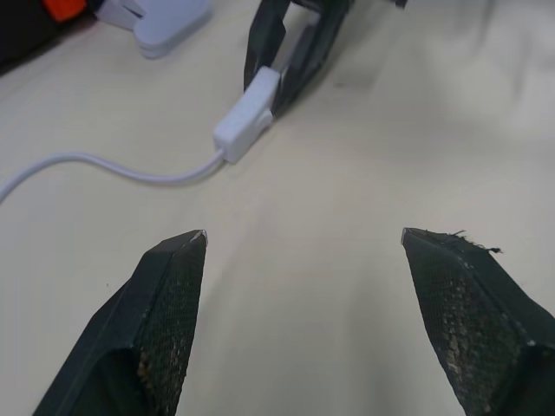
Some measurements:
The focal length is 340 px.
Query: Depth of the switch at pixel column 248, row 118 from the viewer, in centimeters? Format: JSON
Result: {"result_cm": 19.2}
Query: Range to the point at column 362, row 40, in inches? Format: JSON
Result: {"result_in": 9.7}
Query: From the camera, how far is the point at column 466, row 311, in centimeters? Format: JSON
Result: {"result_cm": 6.9}
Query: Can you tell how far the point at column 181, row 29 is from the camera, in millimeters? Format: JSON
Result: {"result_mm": 273}
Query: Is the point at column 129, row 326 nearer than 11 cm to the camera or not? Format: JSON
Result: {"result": true}
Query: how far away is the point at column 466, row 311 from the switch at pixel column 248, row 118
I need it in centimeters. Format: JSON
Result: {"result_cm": 15.3}
